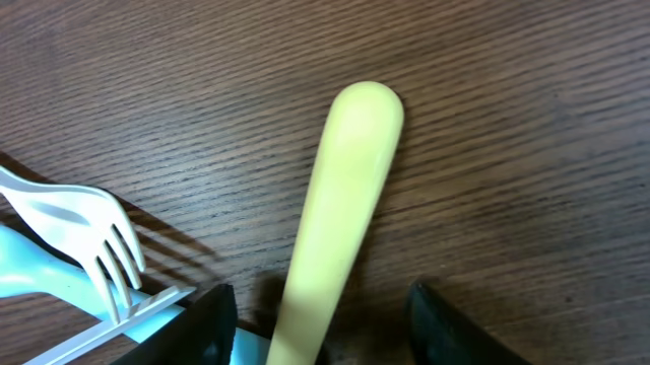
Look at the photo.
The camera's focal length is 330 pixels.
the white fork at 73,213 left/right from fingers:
left by 9 cm
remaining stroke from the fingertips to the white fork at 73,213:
3 cm
